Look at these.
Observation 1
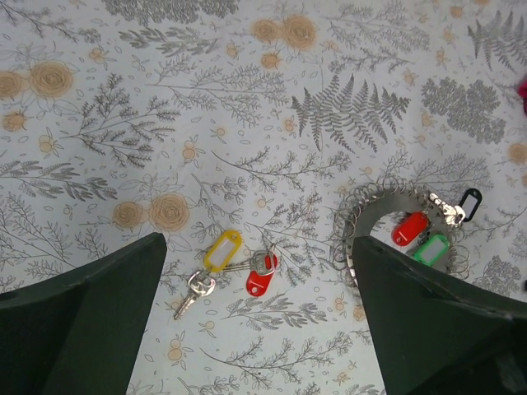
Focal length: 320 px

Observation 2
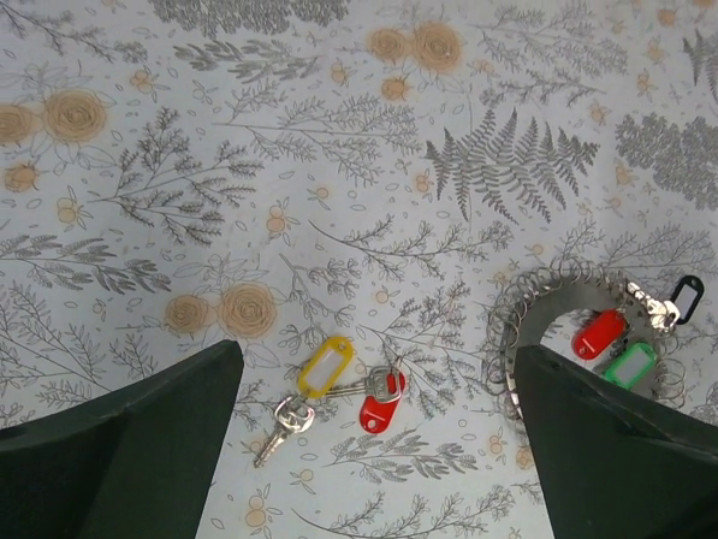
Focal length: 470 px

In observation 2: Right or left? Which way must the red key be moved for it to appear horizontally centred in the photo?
left
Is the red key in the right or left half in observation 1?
right
